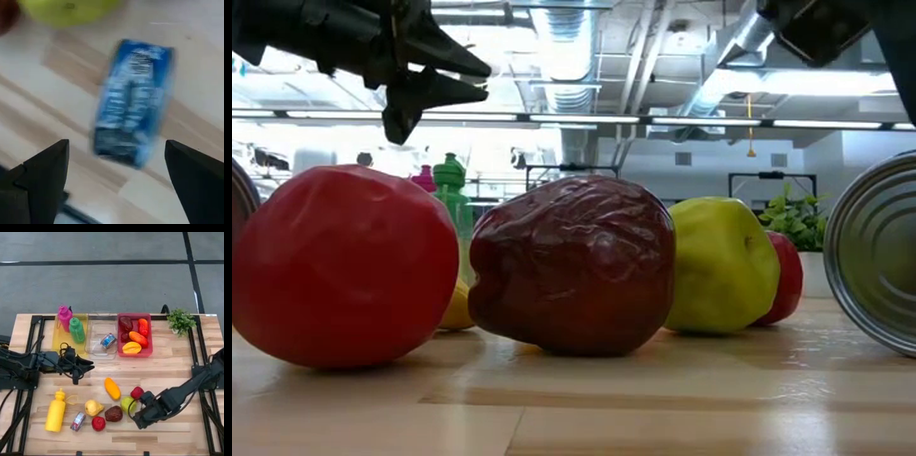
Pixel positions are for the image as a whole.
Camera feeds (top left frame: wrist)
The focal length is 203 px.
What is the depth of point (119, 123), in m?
0.104
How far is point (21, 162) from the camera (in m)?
0.241
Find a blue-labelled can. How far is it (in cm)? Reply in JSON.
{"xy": [132, 104], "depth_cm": 10.2}
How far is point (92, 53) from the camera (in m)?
0.177
